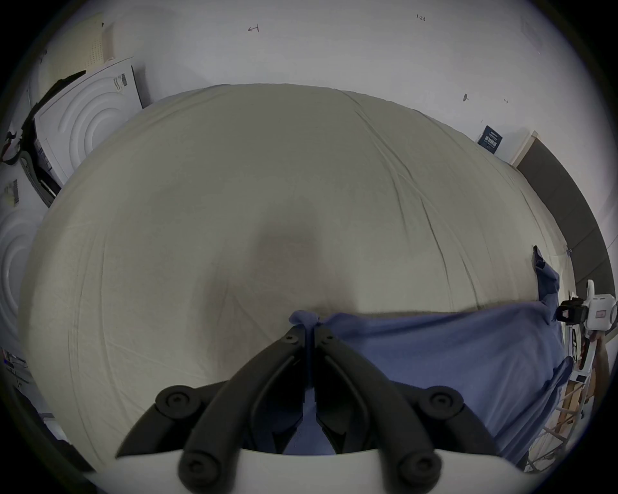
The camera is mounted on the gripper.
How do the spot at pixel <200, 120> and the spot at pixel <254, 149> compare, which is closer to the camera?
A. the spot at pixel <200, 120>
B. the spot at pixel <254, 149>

B.

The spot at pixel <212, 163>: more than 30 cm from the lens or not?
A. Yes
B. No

B.

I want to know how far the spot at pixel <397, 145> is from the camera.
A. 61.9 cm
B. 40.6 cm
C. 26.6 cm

C.

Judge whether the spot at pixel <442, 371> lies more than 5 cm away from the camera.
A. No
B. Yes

B.

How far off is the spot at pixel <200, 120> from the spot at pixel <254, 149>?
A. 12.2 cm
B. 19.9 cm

B.

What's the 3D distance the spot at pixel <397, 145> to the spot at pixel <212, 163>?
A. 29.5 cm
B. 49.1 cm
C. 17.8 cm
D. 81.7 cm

A.

